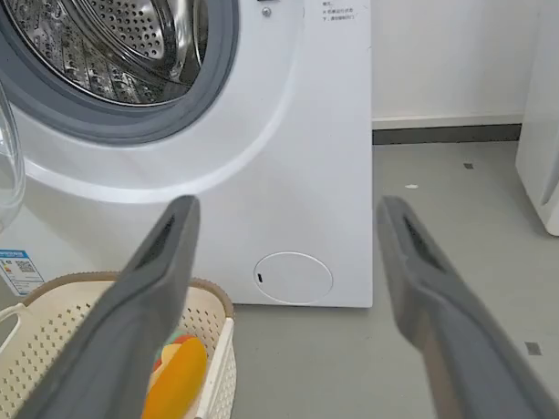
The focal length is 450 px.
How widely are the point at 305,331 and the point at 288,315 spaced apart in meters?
0.039

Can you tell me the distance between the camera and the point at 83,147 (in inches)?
22.76

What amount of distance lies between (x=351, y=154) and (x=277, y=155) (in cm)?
8.5

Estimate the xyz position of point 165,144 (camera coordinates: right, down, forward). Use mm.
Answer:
(-144, -83, 558)

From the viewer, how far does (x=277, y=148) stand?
51.6cm

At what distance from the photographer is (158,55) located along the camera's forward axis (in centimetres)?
87.5

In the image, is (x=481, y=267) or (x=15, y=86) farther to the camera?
(x=481, y=267)

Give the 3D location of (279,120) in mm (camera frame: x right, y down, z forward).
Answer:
(-1, -100, 494)

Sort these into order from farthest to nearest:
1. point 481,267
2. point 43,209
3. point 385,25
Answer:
1. point 385,25
2. point 481,267
3. point 43,209

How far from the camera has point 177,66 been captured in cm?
88.7

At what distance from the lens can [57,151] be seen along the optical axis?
589mm

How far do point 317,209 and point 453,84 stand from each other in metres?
0.579

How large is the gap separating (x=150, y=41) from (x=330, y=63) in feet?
1.798

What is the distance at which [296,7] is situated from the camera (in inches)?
16.83

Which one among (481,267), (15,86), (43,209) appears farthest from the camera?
(481,267)

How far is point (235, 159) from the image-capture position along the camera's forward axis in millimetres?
550

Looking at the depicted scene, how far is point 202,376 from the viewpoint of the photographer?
60.0 centimetres

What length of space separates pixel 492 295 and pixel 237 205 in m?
0.426

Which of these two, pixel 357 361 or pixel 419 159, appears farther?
pixel 419 159

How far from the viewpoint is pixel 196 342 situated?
0.605 meters

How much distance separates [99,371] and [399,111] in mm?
1029

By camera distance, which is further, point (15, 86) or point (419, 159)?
point (419, 159)

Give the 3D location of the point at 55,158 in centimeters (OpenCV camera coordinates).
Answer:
(-30.1, -7.0, 59.5)
